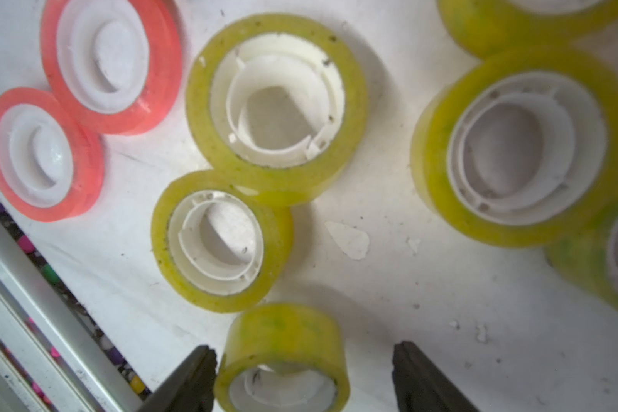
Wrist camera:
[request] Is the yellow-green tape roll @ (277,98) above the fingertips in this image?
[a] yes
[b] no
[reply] [a]
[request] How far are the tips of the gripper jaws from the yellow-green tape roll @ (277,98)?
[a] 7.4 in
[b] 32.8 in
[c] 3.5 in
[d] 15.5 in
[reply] [c]
